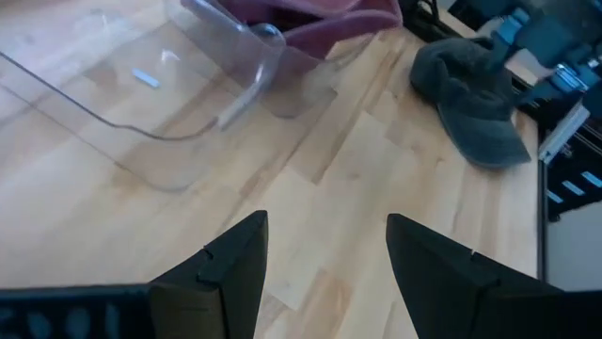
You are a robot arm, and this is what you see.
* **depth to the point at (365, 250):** 13.1 inches.
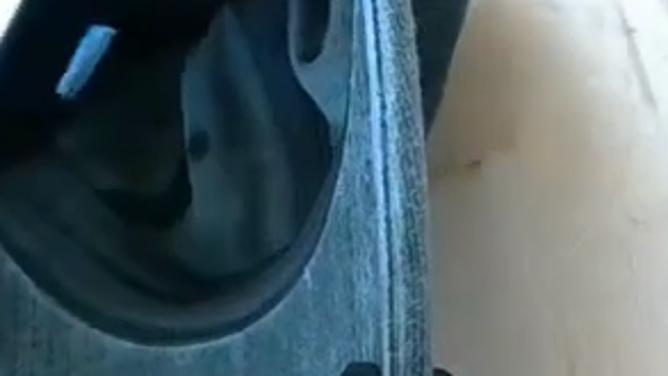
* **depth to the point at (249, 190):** 7.6 inches.
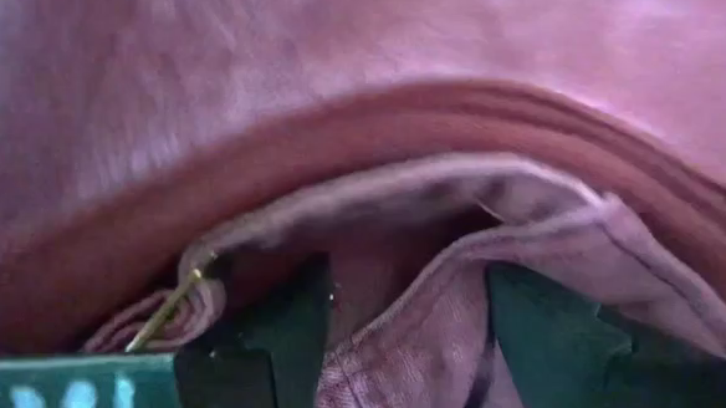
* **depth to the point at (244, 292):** 4.2 inches.
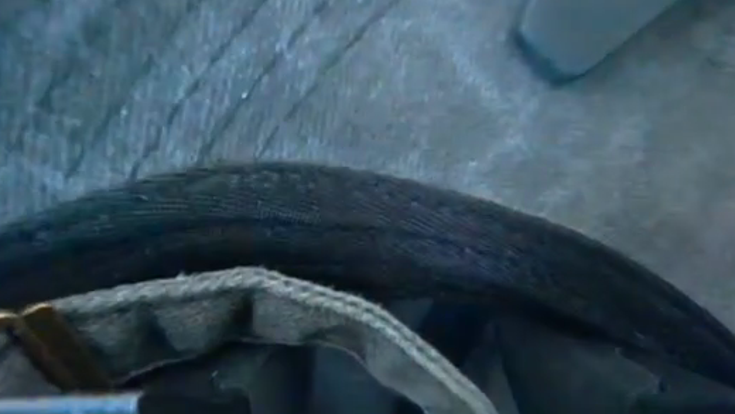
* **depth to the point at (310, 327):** 3.3 inches.
